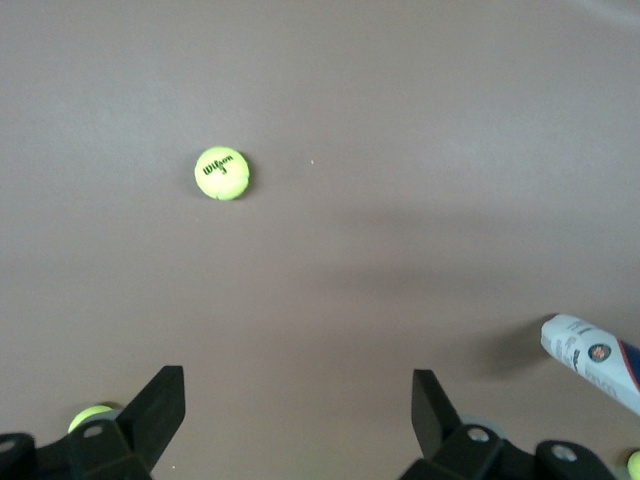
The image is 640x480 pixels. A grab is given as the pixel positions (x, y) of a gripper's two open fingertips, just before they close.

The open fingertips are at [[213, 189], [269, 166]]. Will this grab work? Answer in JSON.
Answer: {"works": false, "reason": "finger_hits_object"}

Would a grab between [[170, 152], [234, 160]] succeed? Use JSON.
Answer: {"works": false, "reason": "finger_hits_object"}

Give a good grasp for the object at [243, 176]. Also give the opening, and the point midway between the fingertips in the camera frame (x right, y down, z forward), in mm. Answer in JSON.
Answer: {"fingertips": [[221, 140], [226, 207]], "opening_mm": 88, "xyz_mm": [-132, -93, 514]}

